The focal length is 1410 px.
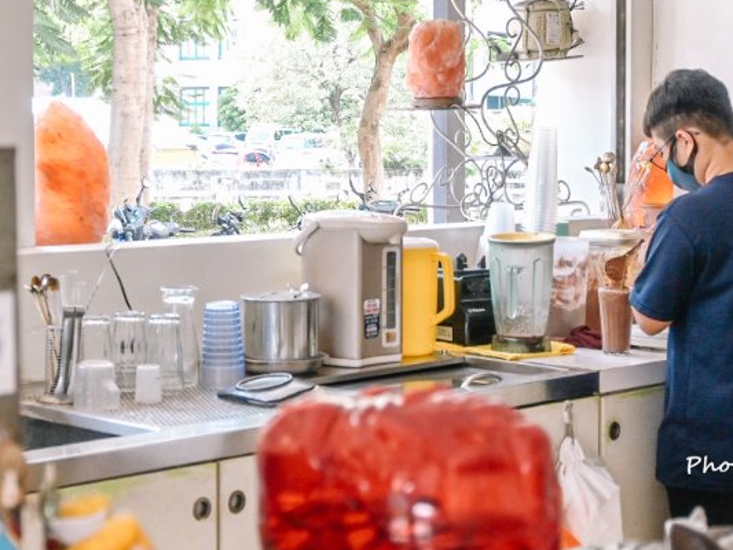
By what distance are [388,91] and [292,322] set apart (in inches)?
181

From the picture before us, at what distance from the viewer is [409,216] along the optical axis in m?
4.32

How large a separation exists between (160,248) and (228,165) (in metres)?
3.68

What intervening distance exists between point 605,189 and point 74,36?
9.90ft

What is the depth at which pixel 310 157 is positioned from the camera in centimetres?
730

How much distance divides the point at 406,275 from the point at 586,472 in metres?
0.61

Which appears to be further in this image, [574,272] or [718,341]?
[574,272]

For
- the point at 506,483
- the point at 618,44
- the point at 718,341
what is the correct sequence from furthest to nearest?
the point at 618,44 → the point at 718,341 → the point at 506,483

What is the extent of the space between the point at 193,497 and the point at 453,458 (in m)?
1.76

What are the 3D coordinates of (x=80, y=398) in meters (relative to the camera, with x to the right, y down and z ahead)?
(-0.57, 0.24, 2.81)

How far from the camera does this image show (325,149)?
7.54 meters

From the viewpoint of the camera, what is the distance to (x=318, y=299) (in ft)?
10.3

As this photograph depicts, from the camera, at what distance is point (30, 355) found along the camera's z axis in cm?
297

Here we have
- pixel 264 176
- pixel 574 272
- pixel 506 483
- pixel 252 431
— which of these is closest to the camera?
pixel 506 483

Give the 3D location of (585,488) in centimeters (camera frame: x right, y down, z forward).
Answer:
(48, 47, 315)

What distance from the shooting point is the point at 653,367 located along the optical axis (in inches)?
135

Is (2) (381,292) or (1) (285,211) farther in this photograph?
(1) (285,211)

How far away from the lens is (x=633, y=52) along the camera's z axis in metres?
4.50

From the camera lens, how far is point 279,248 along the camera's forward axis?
3.49m

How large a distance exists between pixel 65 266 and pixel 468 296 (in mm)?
1054

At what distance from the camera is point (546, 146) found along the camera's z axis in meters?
4.05

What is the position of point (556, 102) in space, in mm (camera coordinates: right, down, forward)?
(626, -570, 4648)

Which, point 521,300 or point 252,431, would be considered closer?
point 252,431
